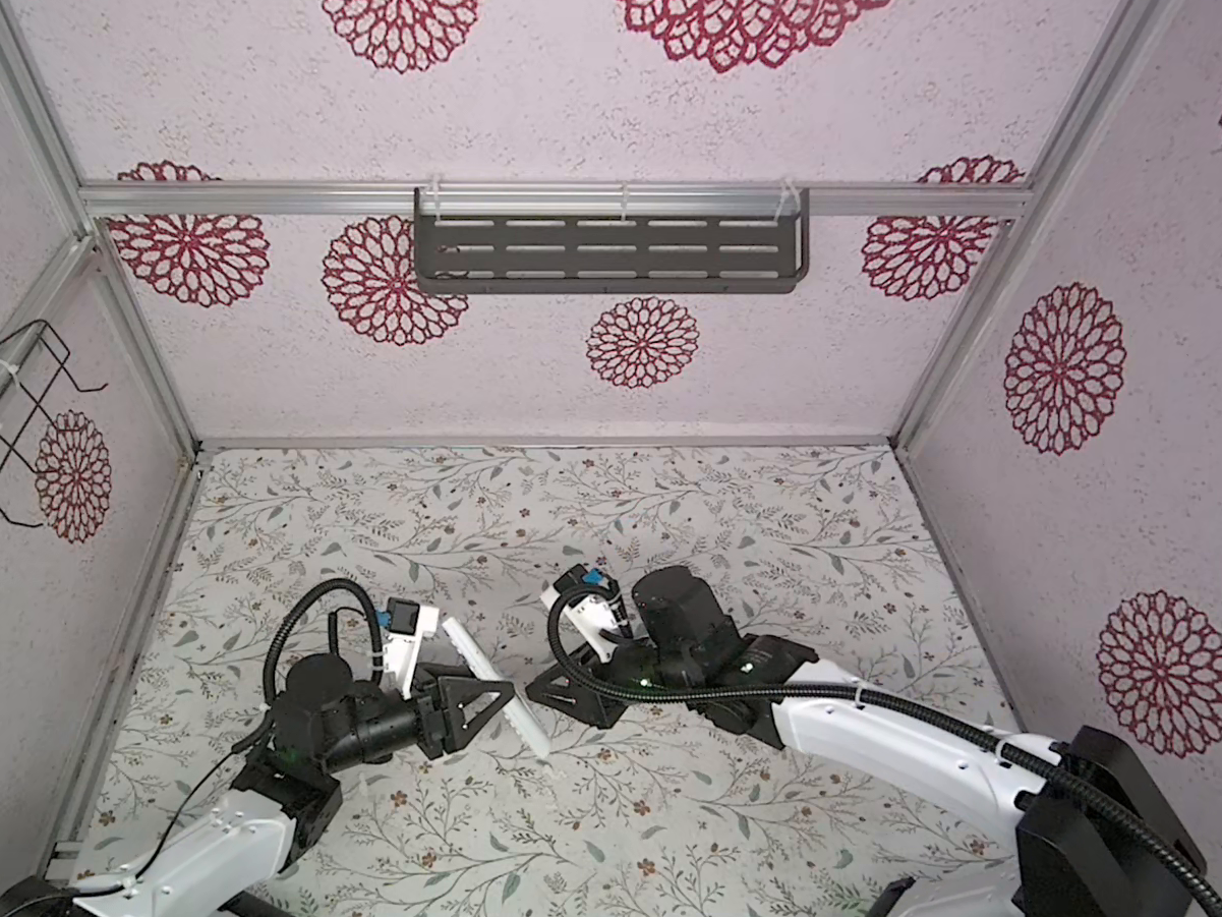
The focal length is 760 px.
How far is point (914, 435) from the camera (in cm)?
123.9
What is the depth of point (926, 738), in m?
0.504
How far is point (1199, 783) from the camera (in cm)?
75.3
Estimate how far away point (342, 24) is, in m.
0.811
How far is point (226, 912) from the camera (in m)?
0.651
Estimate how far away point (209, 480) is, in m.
1.189
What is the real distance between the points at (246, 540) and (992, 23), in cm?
111.2
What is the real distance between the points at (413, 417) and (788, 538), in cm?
61.5
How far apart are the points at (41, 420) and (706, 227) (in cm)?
81.8
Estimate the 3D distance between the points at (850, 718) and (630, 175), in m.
0.703
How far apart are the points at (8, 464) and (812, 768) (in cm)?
94.6
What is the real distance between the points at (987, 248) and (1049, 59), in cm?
23.3
